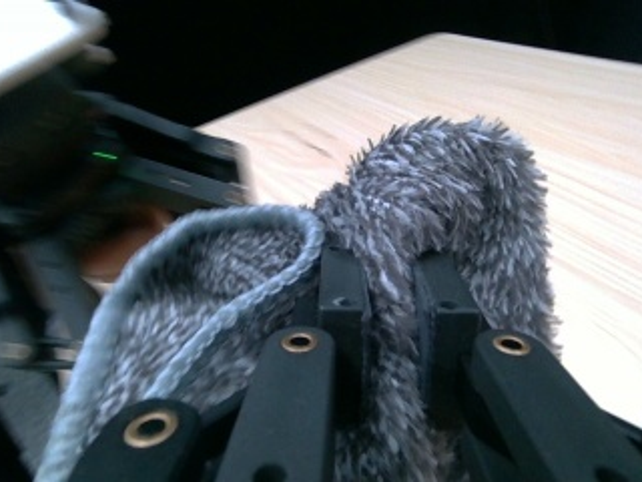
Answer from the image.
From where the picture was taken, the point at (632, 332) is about 218 millimeters away.
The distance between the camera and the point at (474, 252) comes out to 97 millimeters.
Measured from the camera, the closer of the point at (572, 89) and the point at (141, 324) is the point at (141, 324).
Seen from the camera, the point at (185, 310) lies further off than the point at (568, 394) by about 39 millimeters.
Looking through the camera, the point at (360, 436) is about 79 millimeters away.
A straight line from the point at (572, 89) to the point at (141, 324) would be 491 millimeters long.
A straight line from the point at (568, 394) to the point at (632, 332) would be 208 millimeters long.
